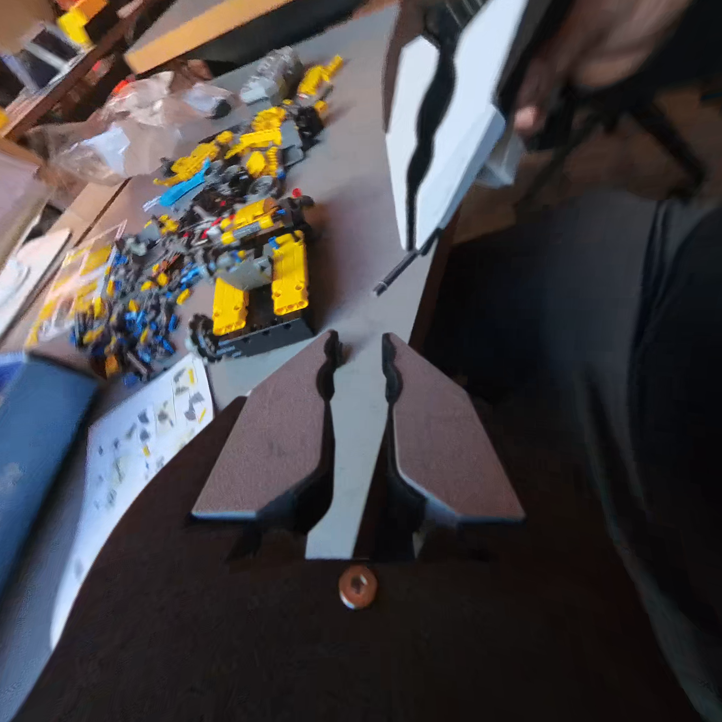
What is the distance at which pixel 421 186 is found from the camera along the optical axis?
152 mm

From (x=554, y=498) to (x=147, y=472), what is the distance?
264mm

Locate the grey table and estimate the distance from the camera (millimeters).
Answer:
(351, 183), 306 millimeters

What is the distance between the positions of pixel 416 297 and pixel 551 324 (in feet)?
0.499

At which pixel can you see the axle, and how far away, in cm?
(397, 273), 16.7 cm

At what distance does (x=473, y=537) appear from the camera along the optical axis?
2.38 inches

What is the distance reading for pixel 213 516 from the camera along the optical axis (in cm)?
6.3

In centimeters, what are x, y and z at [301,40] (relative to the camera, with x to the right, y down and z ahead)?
(-11.0, -59.5, 59.6)

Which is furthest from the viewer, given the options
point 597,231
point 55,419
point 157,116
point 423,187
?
point 157,116

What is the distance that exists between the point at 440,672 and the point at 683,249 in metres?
0.328

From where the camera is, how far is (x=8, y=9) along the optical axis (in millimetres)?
1285

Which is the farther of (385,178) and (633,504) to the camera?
(385,178)

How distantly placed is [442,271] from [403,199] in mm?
91

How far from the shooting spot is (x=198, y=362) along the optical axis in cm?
26.8

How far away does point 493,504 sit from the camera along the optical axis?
0.065m

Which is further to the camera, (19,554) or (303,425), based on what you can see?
(19,554)

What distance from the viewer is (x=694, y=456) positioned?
0.160m

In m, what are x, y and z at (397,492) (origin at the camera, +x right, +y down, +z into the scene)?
(0.008, 0.030, 0.071)

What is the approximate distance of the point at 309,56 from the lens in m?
0.504
